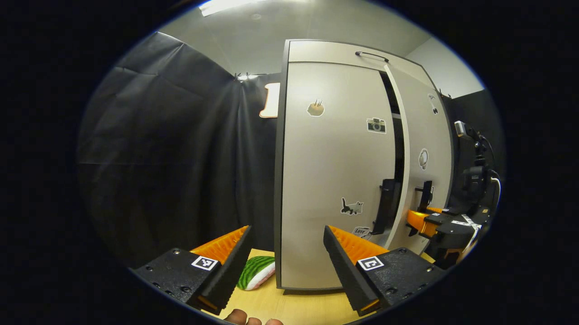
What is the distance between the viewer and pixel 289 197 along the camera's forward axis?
0.932 feet

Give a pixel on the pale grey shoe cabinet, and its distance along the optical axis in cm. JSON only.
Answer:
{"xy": [330, 180], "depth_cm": 27.3}

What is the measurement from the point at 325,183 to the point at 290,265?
268mm

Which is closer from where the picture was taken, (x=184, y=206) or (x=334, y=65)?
(x=334, y=65)

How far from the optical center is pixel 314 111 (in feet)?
0.90

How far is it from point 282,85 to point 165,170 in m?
0.50

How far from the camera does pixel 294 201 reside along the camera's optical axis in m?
0.28

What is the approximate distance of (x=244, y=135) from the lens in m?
0.85

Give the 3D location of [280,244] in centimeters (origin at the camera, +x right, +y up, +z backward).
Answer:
(-2.0, -21.5, -29.1)

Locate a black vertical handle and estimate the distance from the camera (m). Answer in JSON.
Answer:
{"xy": [386, 206], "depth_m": 0.225}

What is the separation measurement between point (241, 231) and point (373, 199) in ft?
0.87

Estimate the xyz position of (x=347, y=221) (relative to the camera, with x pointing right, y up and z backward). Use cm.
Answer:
(12.4, -13.9, -27.1)

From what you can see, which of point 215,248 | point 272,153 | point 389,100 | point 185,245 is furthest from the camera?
point 272,153

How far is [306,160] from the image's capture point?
0.28 meters

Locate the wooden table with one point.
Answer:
(294, 307)

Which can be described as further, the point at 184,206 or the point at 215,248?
the point at 184,206

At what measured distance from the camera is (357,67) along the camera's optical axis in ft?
0.86

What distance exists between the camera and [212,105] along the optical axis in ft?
2.04

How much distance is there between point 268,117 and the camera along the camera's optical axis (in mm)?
836

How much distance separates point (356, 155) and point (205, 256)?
0.29 metres
